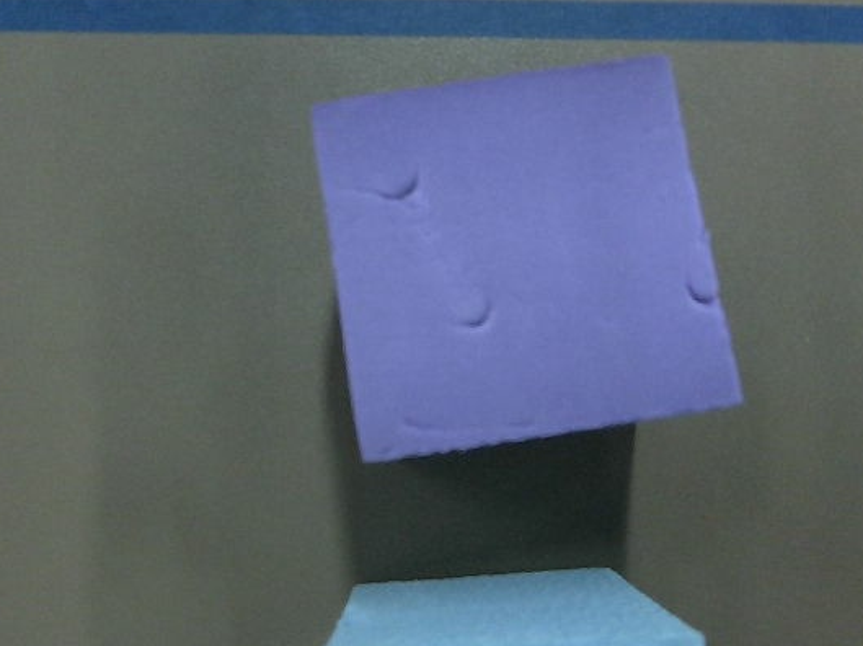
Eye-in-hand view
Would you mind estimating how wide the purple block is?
0.060 meters
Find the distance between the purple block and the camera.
0.122 meters
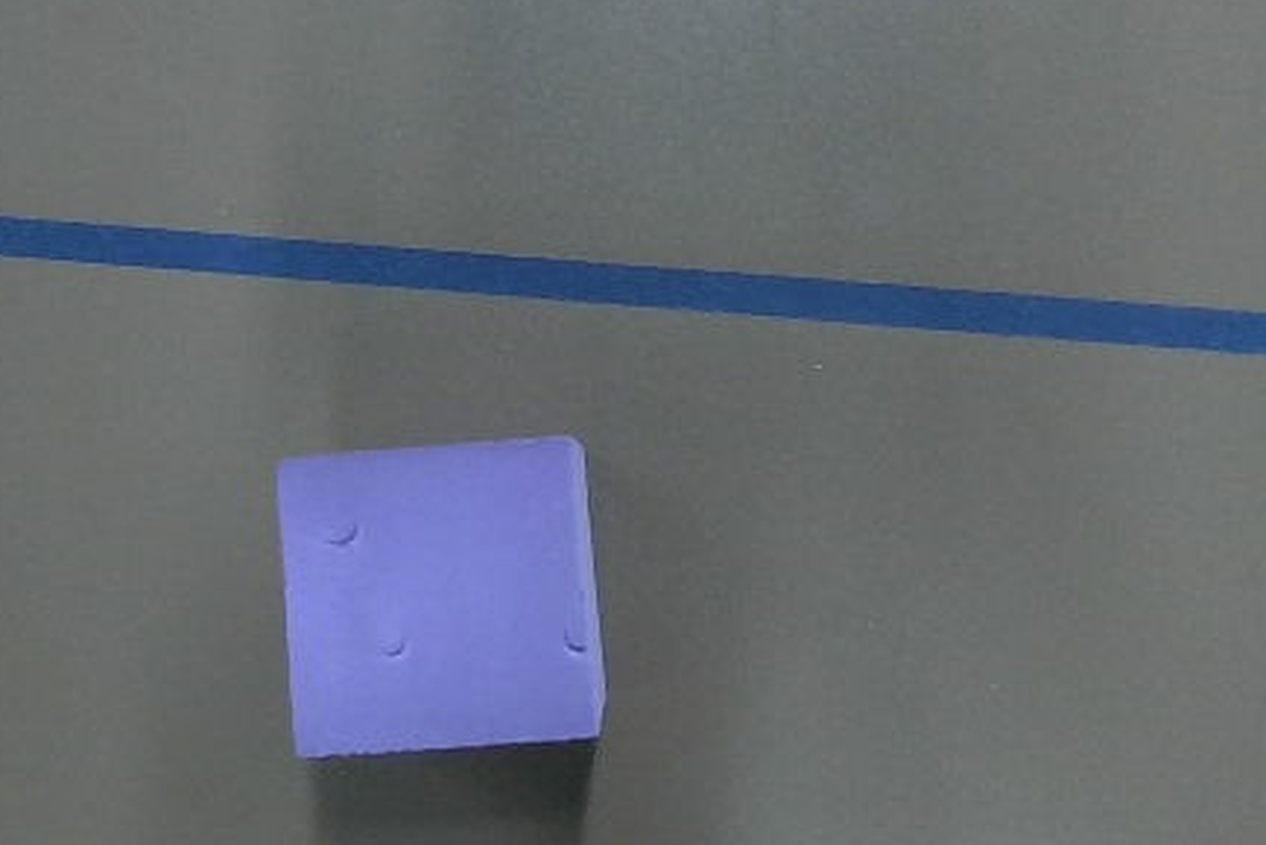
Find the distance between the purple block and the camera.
0.270 meters
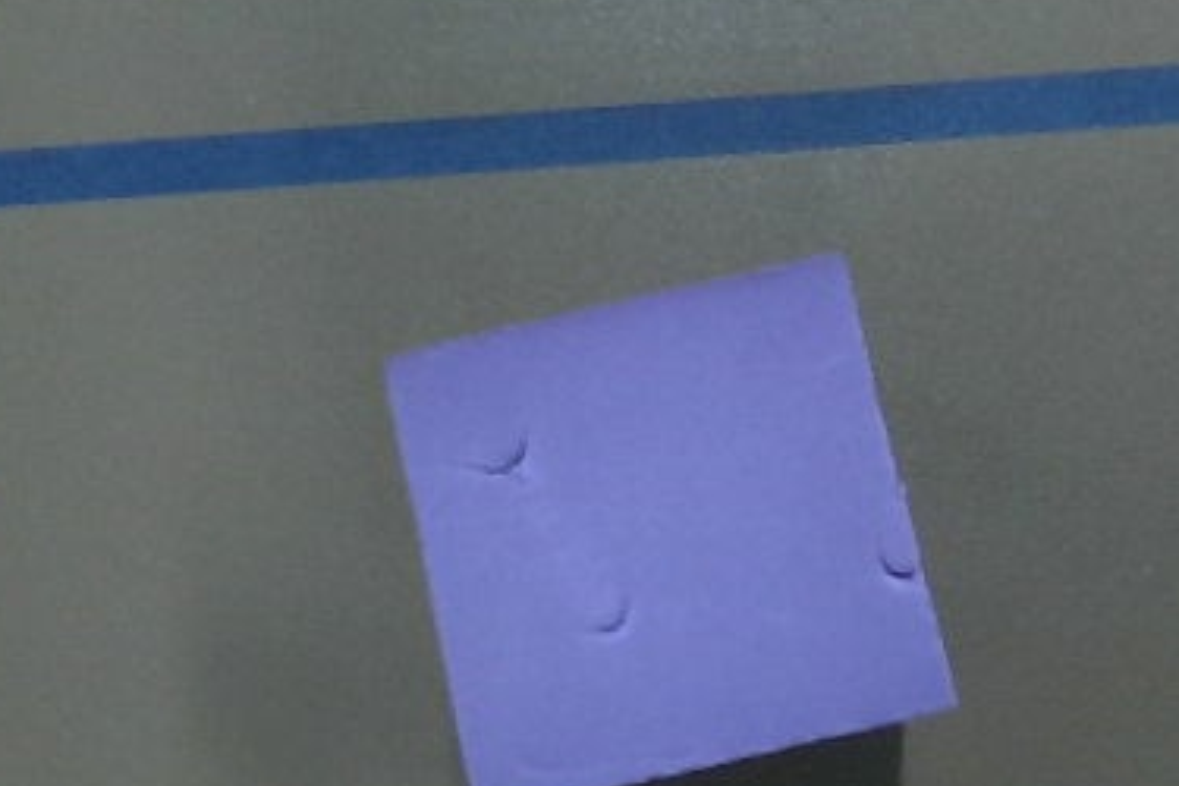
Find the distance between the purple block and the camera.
0.182 meters
